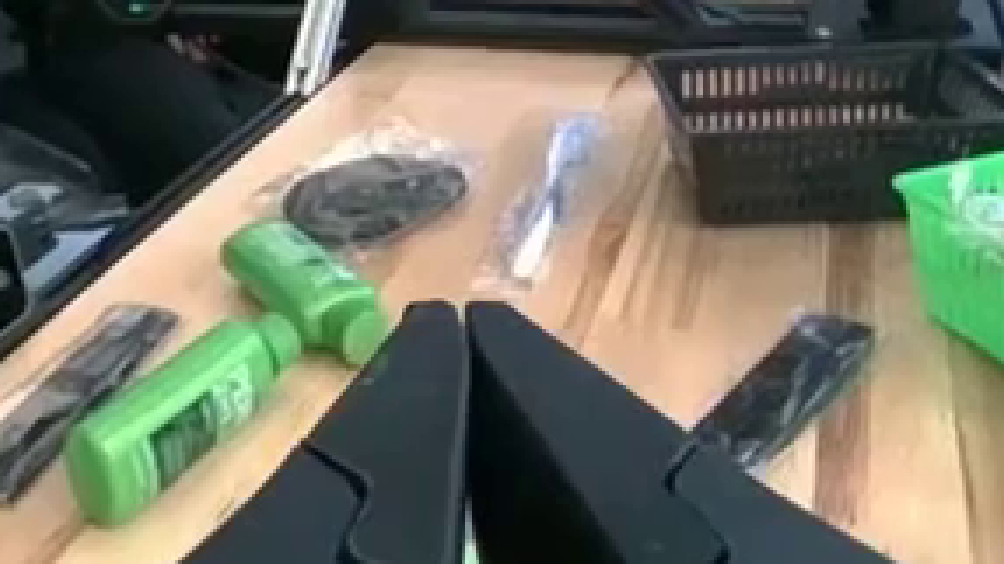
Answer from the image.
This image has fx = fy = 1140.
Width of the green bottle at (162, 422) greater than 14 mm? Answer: Yep.
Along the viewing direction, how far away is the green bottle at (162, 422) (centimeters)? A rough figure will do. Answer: 37
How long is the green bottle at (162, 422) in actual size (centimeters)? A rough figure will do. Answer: 10
